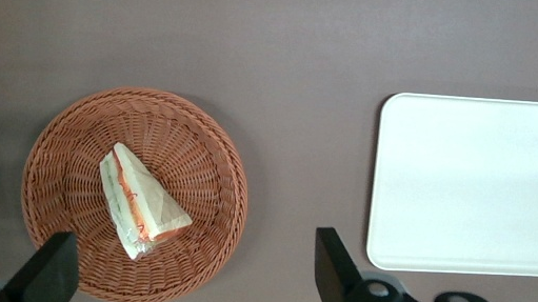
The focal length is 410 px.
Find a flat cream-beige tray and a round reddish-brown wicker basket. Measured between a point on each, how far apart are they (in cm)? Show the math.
Flat cream-beige tray: pixel (479, 188), depth ~ 60.7 cm
Round reddish-brown wicker basket: pixel (68, 146), depth ~ 55.3 cm
Difference in the image plane ~ 59.3 cm
Depth difference = 60.7 - 55.3 = 5.4 cm
Straight-line distance = sqrt(difference in the image plane**2 + depth difference**2) = sqrt(59.3**2 + 5.4**2) = 59.5 cm
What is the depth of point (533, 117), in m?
0.599
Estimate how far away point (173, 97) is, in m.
0.518
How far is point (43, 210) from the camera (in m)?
0.541
